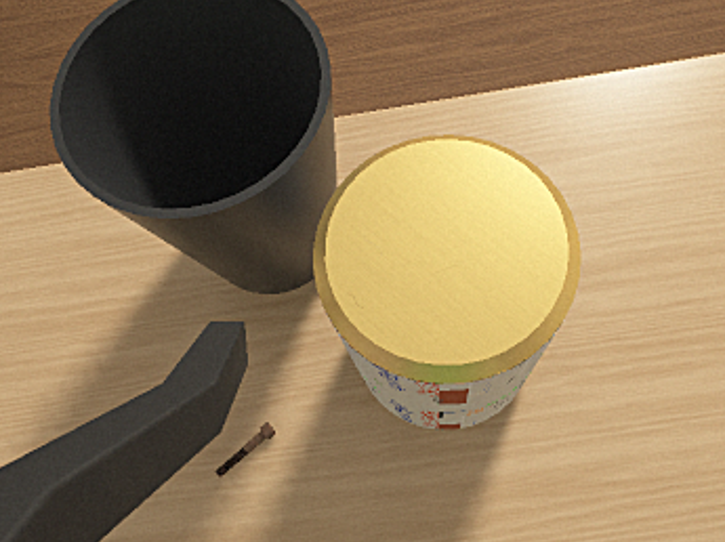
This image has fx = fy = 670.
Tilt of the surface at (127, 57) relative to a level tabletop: 83 degrees
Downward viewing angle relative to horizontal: 69 degrees
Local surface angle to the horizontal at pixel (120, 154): 83 degrees
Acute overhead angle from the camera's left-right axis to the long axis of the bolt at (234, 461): 40 degrees
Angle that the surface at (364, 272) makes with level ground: 0 degrees
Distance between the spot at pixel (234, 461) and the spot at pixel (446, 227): 14.7cm
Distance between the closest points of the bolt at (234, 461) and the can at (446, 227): 4.2cm
